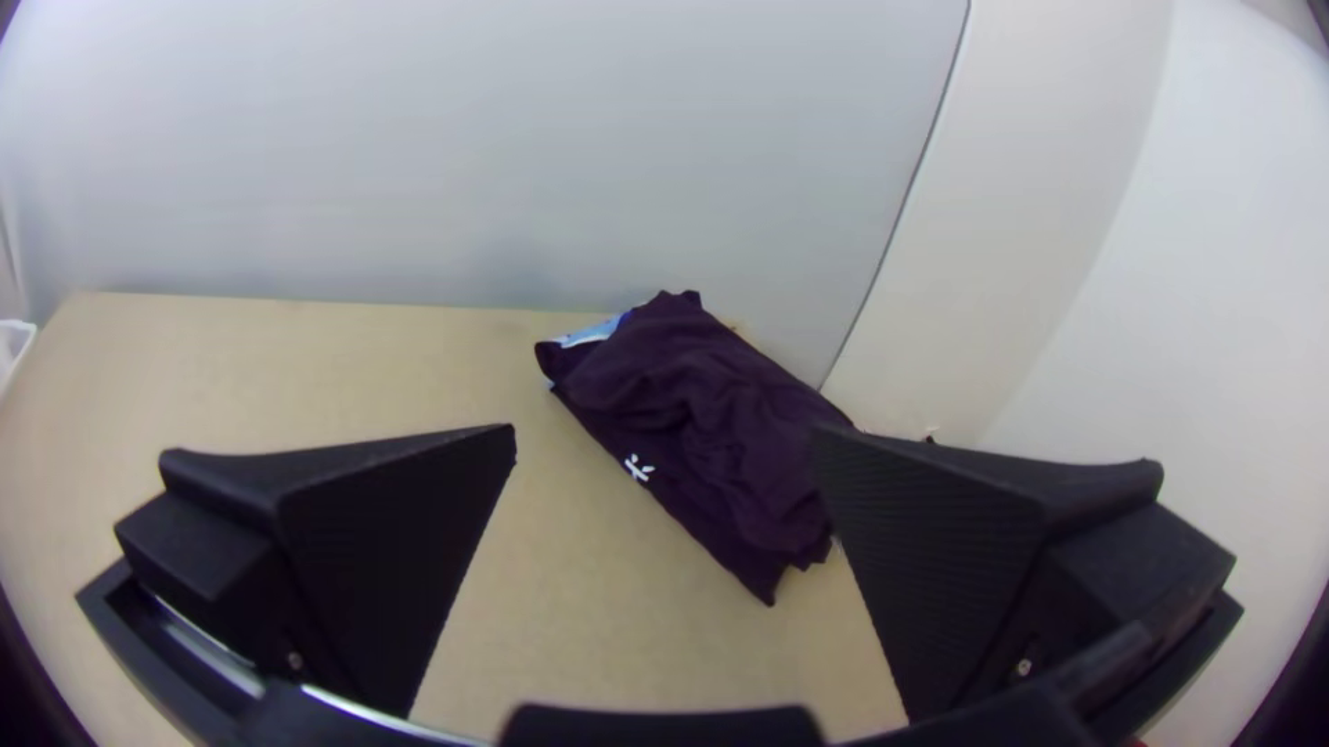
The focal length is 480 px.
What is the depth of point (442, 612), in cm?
6.9
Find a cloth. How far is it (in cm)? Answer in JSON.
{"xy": [690, 406], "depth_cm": 35.5}
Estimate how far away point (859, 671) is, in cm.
27.2
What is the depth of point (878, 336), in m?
0.86
